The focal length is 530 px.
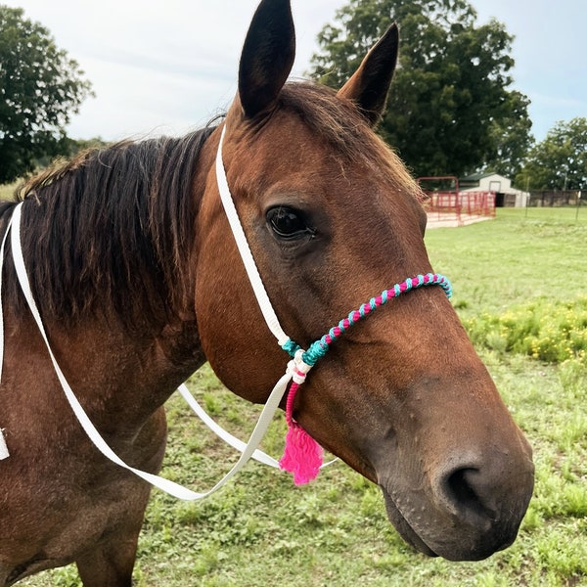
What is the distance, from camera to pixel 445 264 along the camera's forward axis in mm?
12742

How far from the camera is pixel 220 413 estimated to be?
518 centimetres

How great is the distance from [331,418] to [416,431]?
27cm

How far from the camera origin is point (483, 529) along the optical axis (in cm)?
120

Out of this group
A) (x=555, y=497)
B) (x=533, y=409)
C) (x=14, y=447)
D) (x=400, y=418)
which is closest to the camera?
(x=400, y=418)

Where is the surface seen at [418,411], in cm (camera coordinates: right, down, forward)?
(30, 28, 126)

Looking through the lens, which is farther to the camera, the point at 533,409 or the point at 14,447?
the point at 533,409

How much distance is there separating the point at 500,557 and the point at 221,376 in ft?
8.91

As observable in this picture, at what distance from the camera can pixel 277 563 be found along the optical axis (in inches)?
131

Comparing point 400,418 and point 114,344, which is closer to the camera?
point 400,418

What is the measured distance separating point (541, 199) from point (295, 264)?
62.9 metres

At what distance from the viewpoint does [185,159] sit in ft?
5.97

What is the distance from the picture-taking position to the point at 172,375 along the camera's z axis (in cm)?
192

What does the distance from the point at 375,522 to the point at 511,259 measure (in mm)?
11406

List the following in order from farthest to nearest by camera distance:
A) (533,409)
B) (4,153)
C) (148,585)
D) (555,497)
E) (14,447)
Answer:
(4,153) > (533,409) > (555,497) > (148,585) > (14,447)

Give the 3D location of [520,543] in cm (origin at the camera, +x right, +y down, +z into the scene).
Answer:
(149, 163, 343)

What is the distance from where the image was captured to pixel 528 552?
3.36 meters

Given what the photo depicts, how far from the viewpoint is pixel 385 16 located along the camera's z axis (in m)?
34.5

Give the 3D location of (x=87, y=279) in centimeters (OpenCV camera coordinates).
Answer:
(-73, -5, 186)

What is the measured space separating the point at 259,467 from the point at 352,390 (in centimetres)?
316

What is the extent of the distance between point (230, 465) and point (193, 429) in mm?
656

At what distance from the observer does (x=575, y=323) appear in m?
7.18

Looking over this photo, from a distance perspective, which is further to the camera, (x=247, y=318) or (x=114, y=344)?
(x=114, y=344)
